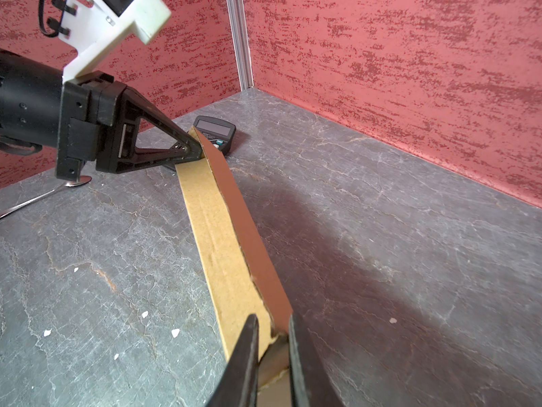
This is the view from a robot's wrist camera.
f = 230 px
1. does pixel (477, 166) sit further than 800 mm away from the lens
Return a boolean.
false
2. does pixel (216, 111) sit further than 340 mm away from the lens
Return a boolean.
true
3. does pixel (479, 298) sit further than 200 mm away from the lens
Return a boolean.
true
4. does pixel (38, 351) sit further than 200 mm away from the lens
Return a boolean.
true
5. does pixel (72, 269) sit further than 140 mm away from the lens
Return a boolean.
true
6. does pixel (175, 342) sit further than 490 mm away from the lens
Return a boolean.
false
